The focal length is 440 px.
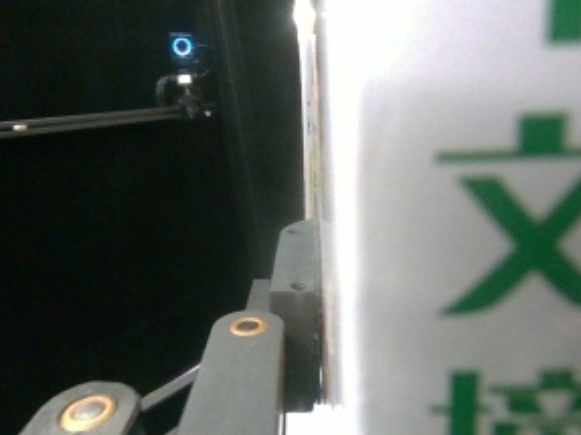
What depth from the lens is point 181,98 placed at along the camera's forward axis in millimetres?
1476

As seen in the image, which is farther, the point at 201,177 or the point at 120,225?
the point at 201,177

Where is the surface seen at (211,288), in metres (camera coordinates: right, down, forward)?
(-0.286, 0.260, 1.625)

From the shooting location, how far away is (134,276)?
1.399 meters

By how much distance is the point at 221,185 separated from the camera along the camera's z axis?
163.6cm

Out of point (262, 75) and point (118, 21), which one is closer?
point (118, 21)

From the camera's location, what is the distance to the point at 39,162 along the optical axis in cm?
118.7

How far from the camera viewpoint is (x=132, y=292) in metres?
1.397

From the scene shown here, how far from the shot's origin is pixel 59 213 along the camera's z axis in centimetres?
122.9

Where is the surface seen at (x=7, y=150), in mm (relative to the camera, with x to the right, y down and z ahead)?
(-703, -166, 1133)

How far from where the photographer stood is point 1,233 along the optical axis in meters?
1.126

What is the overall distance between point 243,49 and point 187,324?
976 millimetres

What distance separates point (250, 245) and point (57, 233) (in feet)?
2.150

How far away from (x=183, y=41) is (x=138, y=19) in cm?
14.2

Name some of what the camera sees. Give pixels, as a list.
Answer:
- white book (537, 233)

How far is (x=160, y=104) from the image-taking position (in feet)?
4.744

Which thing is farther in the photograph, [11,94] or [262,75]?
[262,75]

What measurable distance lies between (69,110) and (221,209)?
23.33 inches
